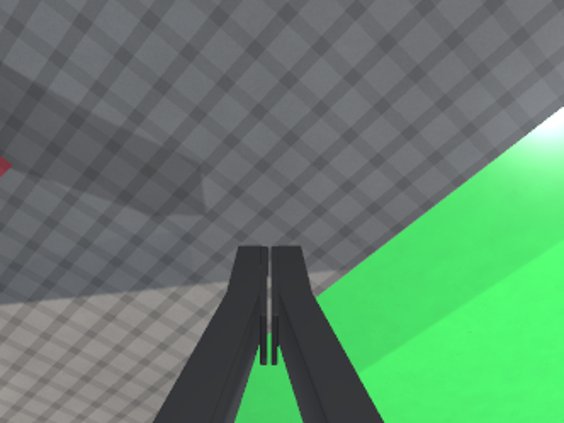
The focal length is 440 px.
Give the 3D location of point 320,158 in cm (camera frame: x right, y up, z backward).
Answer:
(1.3, 1.8, -14.9)

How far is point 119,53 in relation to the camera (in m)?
0.13

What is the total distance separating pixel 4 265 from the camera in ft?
0.56

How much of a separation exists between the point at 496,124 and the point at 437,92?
0.95 inches

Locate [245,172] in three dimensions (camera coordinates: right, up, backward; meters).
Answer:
(-0.013, 0.014, -0.151)

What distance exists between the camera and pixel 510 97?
5.49 inches

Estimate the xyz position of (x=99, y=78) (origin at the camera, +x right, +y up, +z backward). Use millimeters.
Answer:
(-56, 40, -131)

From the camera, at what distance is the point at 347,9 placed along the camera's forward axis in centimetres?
12.3

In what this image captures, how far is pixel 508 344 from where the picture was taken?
1.24 meters

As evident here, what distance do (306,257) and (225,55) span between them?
8.2cm

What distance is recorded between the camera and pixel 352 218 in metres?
0.16

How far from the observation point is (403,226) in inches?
6.56

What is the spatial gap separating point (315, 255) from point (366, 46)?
0.08 m

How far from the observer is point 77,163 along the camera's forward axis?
14.7 centimetres

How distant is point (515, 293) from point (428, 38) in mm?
1166

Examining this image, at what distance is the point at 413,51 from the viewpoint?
130mm
